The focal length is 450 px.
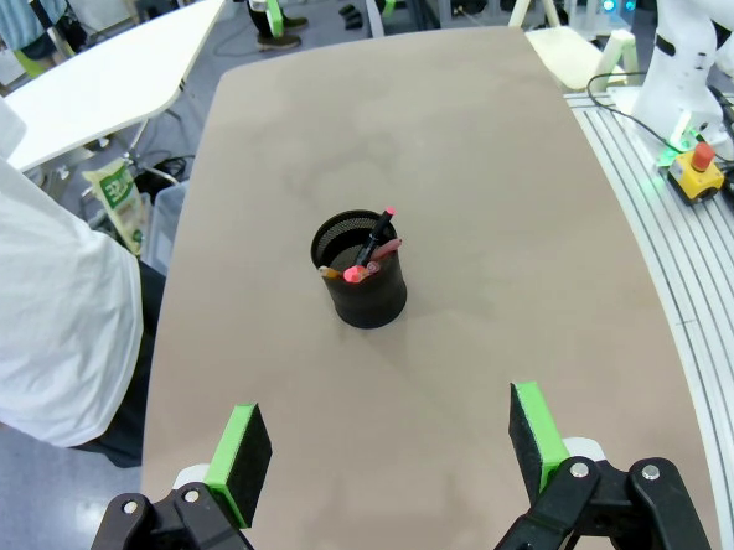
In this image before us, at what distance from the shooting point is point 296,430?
1.426 feet

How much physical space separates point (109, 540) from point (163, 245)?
1875mm

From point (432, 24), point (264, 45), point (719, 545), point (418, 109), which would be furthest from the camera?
point (264, 45)

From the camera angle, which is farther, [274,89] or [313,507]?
[274,89]

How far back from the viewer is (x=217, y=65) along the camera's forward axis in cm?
263.8

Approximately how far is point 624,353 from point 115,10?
15.716 feet

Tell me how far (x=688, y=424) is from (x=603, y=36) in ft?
8.667

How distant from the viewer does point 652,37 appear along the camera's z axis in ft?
7.063

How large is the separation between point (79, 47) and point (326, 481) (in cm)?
326.1

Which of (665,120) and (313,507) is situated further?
(665,120)

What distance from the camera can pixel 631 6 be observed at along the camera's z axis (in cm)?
210.8

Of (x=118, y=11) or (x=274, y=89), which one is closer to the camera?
(x=274, y=89)

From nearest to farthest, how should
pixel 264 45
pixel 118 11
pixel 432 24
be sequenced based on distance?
pixel 432 24
pixel 264 45
pixel 118 11

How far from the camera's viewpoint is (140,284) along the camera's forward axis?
2.352ft

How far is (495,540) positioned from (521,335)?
21.0cm

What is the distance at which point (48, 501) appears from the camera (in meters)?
1.333

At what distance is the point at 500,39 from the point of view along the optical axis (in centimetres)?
74.2

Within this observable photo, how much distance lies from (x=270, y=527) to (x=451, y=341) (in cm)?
26.5

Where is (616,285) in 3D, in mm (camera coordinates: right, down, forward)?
(282, 11, 455)

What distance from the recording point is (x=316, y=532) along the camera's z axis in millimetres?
377

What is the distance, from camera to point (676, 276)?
582mm

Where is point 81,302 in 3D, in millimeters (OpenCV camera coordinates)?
(-401, 37, 542)

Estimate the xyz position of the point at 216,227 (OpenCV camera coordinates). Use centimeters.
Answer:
(-20.9, -6.6, 59.8)
